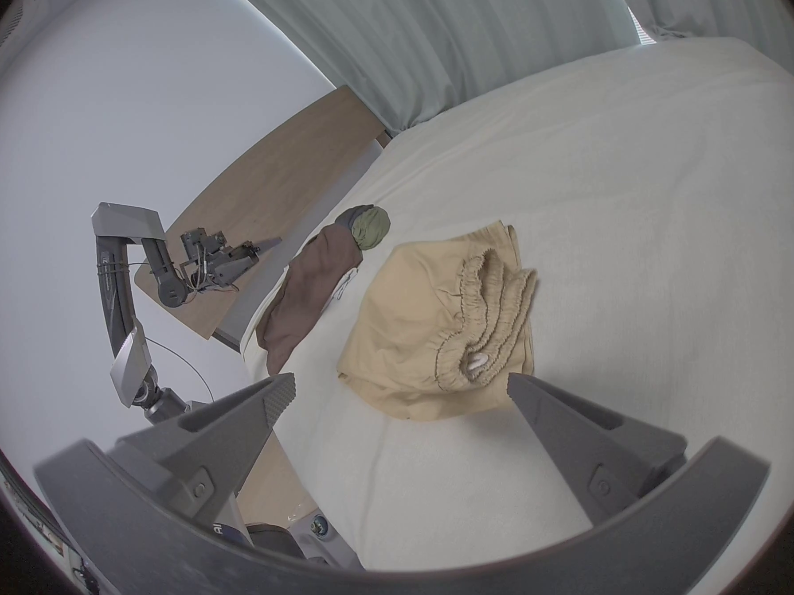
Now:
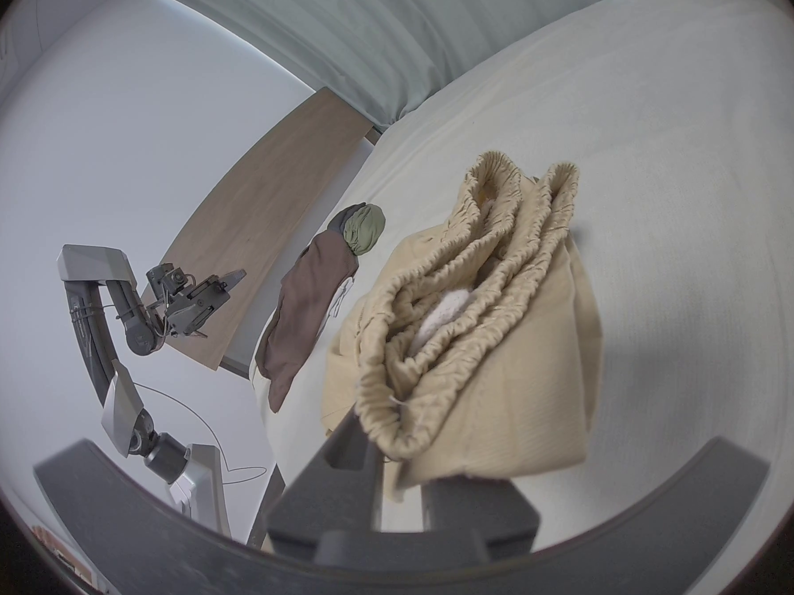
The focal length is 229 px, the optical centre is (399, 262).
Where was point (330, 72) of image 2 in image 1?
[352, 72]
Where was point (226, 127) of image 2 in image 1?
[247, 109]
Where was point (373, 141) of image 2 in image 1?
[383, 144]
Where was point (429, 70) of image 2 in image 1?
[446, 87]
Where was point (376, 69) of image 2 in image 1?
[396, 77]
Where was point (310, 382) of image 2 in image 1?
[312, 351]
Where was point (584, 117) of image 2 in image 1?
[561, 170]
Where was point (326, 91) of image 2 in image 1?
[346, 89]
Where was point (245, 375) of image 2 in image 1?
[235, 347]
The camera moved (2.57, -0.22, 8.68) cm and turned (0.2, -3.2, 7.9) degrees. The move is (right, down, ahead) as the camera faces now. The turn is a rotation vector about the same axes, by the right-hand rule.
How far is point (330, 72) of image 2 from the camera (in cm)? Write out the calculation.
Same point in image 1: (352, 72)
Lens distortion: too large to triangulate
Depth ≈ 105.3 cm
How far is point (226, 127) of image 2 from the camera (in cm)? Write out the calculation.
Same point in image 1: (247, 109)
Lens distortion: too large to triangulate
Depth ≈ 85.1 cm
